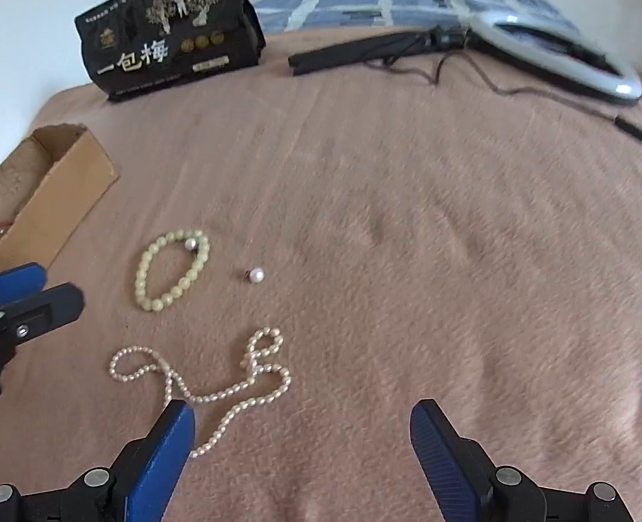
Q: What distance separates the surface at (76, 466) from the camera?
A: 15.6cm.
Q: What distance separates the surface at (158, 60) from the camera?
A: 37.1cm.
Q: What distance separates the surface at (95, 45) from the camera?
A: 34.7cm.
